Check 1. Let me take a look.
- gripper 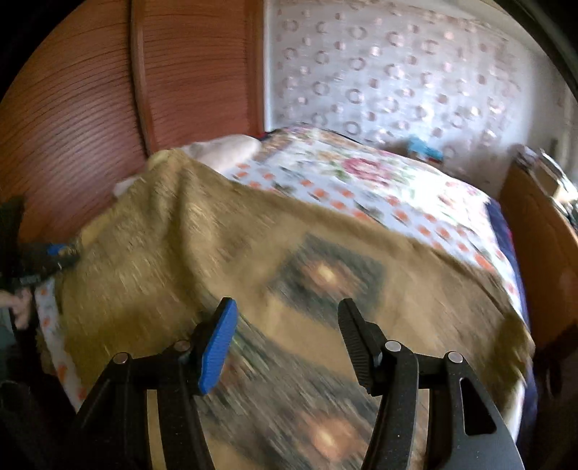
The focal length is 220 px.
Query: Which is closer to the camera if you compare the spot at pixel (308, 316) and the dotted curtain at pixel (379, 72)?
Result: the spot at pixel (308, 316)
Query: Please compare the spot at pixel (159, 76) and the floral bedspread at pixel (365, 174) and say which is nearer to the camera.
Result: the spot at pixel (159, 76)
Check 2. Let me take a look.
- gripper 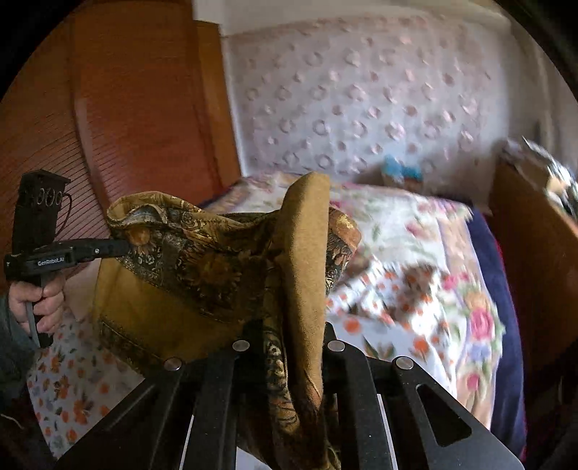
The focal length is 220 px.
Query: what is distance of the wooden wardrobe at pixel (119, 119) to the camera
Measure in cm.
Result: 63.6cm
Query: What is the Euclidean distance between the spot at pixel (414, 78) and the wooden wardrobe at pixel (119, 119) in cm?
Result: 179.1cm
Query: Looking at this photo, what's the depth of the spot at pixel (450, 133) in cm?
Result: 116.8cm
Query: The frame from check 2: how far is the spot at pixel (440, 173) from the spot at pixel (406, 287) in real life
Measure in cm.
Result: 133.2cm
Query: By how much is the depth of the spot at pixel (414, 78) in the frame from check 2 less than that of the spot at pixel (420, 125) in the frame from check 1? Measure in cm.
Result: 33.9cm
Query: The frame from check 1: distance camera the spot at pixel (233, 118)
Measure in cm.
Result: 103.5cm
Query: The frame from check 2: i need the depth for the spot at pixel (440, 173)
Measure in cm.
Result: 137.5cm
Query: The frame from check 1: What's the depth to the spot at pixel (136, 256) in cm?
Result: 23.9cm
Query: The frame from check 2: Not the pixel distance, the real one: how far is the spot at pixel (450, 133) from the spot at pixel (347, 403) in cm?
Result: 184.1cm
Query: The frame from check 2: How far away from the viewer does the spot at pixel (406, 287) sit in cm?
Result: 58.8cm
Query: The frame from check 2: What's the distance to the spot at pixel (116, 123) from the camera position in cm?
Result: 63.0cm
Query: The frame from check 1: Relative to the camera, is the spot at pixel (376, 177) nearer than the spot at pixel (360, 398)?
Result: no
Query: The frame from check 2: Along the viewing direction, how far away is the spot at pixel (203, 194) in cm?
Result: 123.5cm
